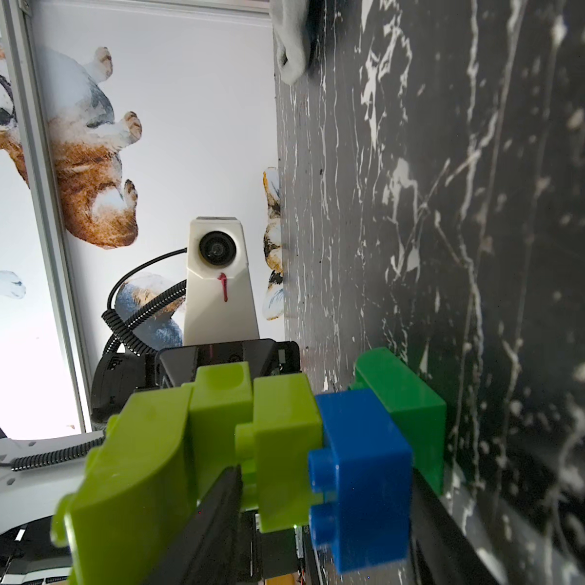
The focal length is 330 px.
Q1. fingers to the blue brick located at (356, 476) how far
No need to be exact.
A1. The blue brick located at (356, 476) is 1in away.

